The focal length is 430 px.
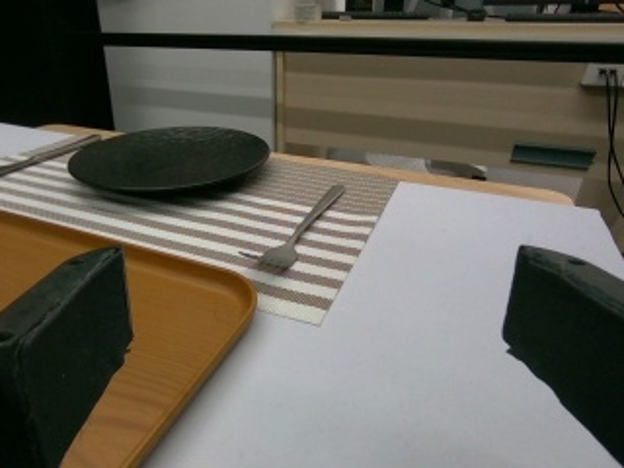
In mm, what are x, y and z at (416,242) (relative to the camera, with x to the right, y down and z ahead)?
(79, 7, 333)

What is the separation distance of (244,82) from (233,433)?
58.86 inches

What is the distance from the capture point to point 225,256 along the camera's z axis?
0.996 ft

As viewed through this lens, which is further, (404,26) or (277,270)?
(404,26)

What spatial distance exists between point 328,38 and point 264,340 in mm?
1036

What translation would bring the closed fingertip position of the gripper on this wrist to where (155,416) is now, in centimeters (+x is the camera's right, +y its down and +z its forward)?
(-6.8, 7.3, 6.7)

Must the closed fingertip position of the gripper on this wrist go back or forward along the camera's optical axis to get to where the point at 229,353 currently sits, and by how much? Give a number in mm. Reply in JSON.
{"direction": "forward", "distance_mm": 106}

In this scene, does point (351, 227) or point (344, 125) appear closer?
point (351, 227)

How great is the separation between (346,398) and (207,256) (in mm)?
151

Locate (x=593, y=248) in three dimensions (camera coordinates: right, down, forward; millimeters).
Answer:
(213, 11, 337)

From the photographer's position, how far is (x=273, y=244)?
322mm

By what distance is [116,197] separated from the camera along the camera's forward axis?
0.386m

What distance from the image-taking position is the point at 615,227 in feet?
4.469

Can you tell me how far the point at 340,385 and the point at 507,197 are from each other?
0.292 m

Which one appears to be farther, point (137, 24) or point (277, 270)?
point (137, 24)

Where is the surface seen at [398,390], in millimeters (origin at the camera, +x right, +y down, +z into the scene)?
(41, 75, 205)

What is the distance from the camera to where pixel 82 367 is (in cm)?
7.1

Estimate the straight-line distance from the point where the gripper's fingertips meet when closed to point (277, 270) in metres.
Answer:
0.182

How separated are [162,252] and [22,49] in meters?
1.315

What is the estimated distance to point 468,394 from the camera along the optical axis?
20.5cm

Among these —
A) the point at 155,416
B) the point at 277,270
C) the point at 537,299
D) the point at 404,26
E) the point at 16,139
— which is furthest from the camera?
the point at 404,26

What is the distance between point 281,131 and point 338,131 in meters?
0.213

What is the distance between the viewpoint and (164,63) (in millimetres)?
1566

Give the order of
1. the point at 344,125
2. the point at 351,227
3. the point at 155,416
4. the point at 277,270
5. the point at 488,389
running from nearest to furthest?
the point at 155,416 → the point at 488,389 → the point at 277,270 → the point at 351,227 → the point at 344,125

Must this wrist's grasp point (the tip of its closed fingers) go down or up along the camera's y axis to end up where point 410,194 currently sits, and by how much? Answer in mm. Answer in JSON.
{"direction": "up", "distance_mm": 45}

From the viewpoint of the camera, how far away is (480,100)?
133.2 cm

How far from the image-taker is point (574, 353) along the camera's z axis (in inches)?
3.21
